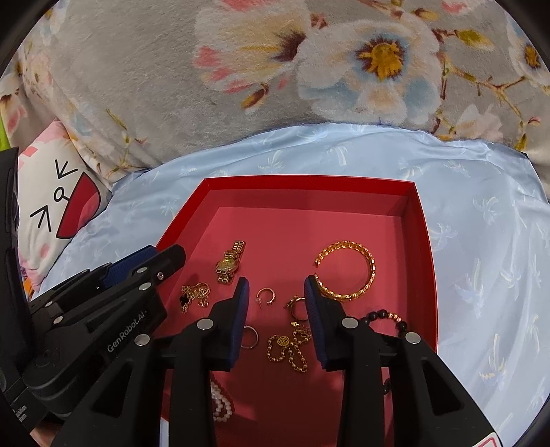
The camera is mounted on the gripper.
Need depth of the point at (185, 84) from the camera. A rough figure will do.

258 millimeters

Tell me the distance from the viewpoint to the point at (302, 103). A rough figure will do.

282 millimeters

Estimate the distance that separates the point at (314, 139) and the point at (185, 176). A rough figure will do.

220 millimeters

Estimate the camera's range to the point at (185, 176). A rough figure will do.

331 millimeters

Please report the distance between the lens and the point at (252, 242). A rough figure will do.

232 millimeters

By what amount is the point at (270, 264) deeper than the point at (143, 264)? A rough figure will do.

92 millimeters

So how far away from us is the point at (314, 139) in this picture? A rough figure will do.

299 millimeters

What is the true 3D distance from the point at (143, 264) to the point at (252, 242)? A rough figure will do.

130 millimeters

